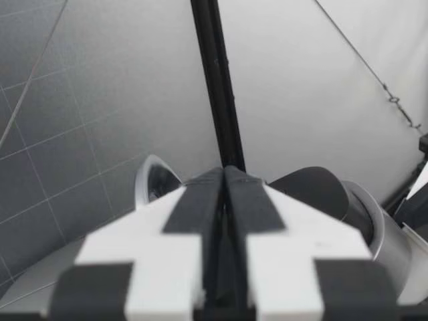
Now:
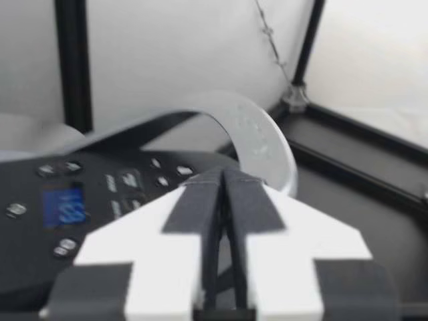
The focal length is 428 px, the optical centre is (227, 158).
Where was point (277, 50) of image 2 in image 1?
[407, 114]
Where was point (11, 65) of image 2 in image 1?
[191, 169]
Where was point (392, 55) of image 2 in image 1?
out of view
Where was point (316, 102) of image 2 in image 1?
out of view
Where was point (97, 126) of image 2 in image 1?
hidden
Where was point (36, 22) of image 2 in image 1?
[205, 136]
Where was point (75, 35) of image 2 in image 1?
[232, 140]
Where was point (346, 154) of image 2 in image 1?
out of view
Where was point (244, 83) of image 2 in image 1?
[379, 150]
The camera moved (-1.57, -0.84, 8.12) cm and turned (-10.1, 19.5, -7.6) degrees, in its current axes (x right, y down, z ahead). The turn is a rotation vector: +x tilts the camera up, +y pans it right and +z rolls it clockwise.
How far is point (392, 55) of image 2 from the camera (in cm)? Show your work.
Same point in image 1: out of view, so can't triangulate
Depth by eye ≈ 87.0 cm
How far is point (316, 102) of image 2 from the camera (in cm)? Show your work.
Same point in image 1: out of view, so can't triangulate
Depth by eye ≈ 95.1 cm
